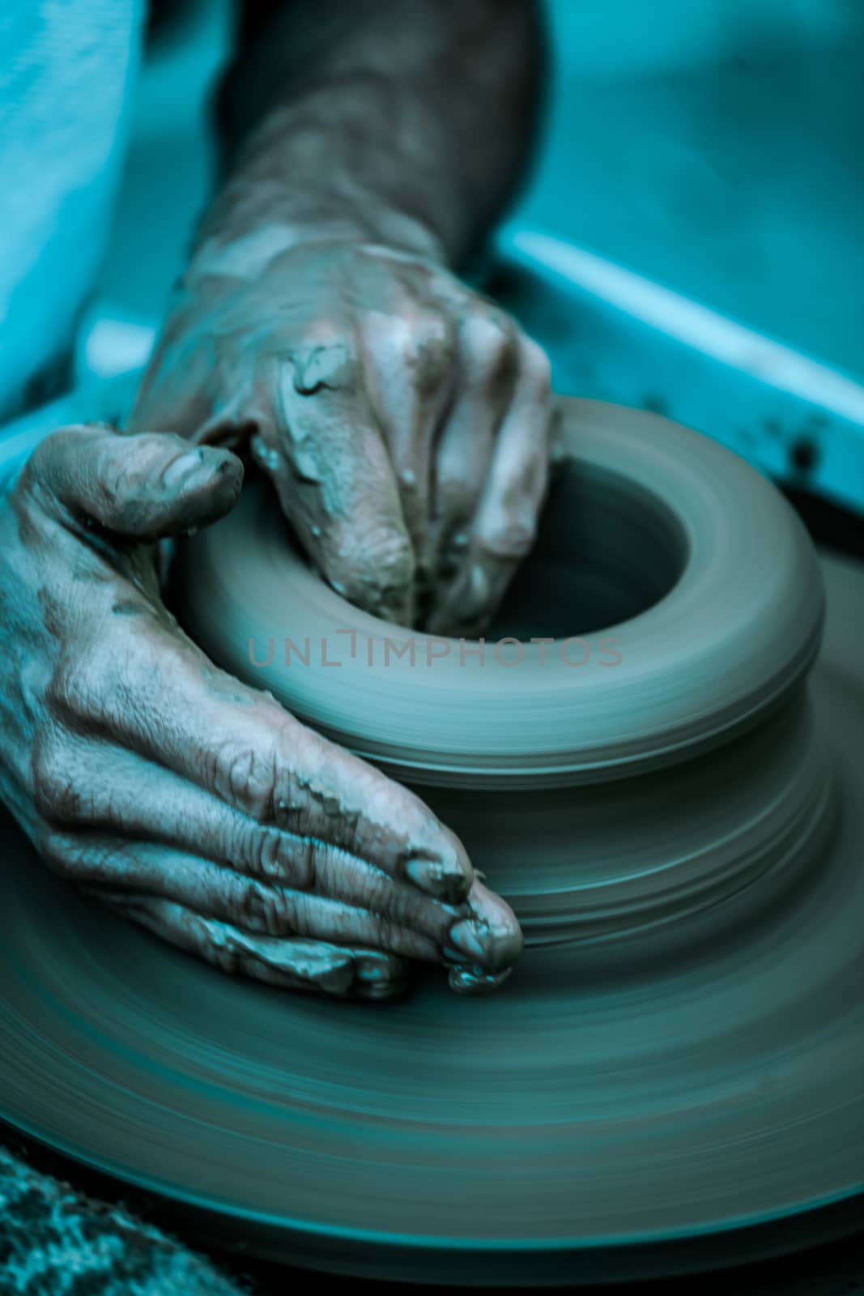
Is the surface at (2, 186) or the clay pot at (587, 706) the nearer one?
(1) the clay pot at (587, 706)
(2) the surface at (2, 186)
1
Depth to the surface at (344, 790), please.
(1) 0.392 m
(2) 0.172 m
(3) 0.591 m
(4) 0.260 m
1
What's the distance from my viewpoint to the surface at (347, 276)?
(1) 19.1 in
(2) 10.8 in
1
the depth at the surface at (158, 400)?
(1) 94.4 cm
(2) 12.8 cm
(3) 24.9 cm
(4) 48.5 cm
4
